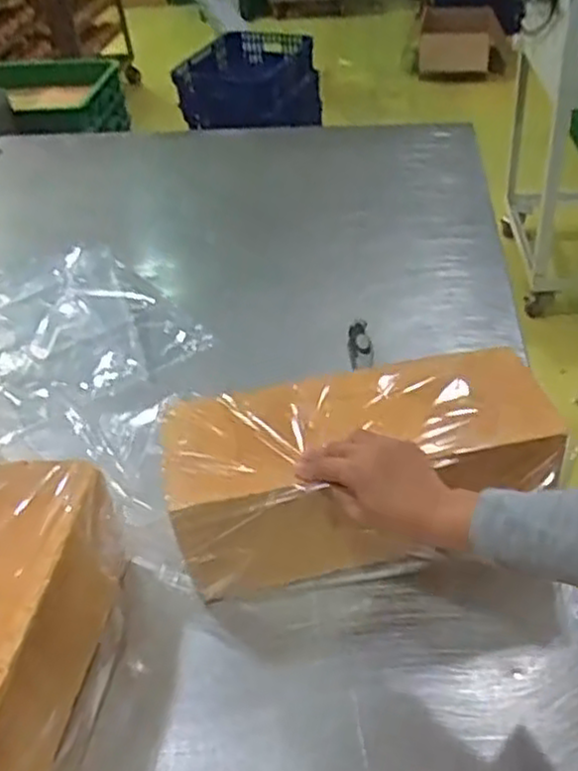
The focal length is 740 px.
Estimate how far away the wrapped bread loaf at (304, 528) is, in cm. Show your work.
Edges: (167, 508), (566, 434)
Physical span ≈ 38.0 cm
Span in the image = √((566 − 167)² + (508 − 434)²) = 406 px
Distance from the camera = focal length × physical span ÷ span in the image = 740 × 38.0 ÷ 406 = 69.3 cm
